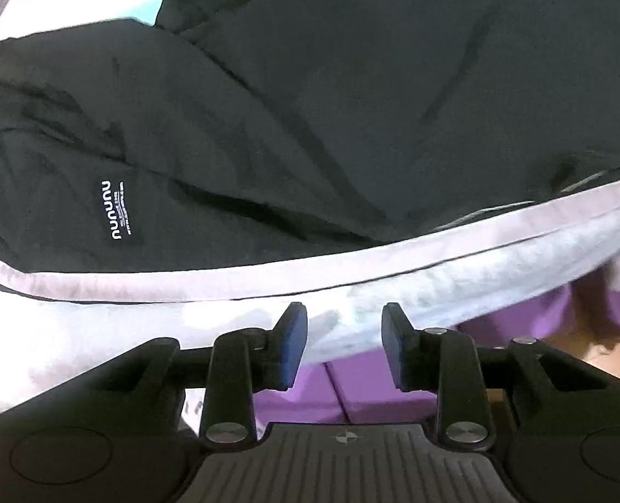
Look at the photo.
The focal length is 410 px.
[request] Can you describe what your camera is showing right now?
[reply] Your open gripper is in front of a black piece of fabric with a pale pink strip along its edge, lying on a whitish surface with purple shapes below.
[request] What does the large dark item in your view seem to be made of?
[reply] Woven fabric
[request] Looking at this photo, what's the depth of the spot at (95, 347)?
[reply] roughly 0.190 m
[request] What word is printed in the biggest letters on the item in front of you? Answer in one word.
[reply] nununu
